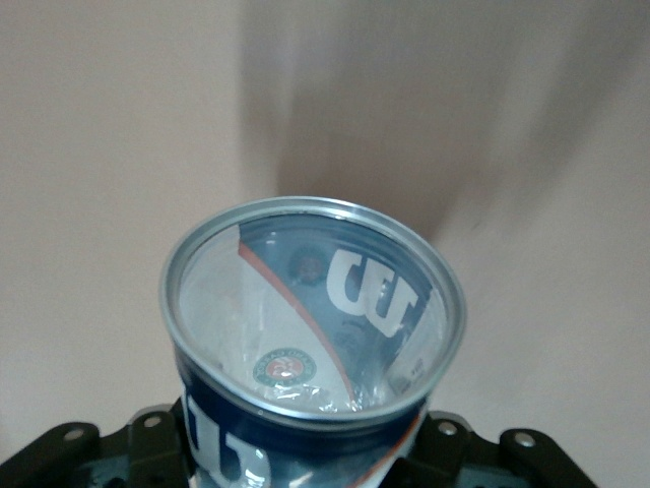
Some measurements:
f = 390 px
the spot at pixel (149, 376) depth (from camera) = 281 millimeters.
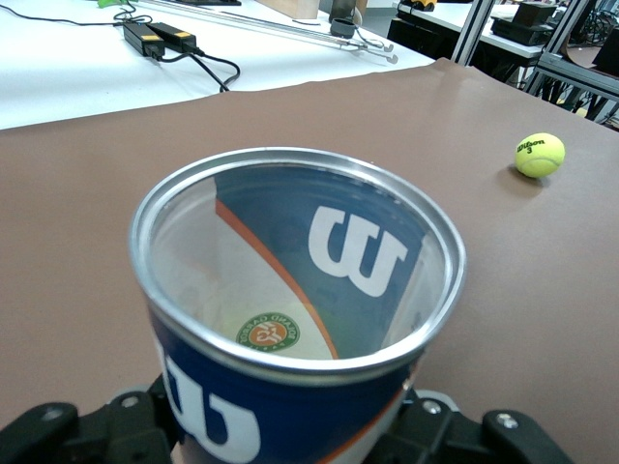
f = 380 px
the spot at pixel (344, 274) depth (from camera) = 154 millimeters.
